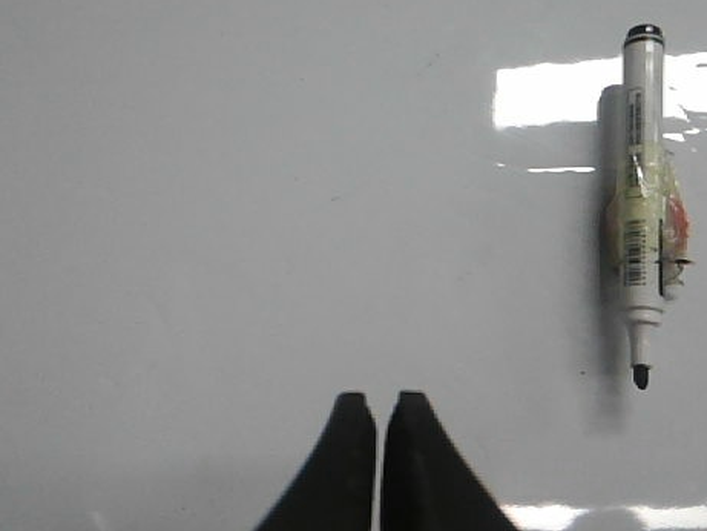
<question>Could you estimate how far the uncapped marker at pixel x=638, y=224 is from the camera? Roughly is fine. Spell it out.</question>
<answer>Ten inches.</answer>
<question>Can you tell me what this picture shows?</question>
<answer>A pale, glossy surface with a slim white object and some tape at its right side, seen above the dark tips of a gripper.</answer>
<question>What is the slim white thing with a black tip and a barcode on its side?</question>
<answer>An uncapped marker pen</answer>
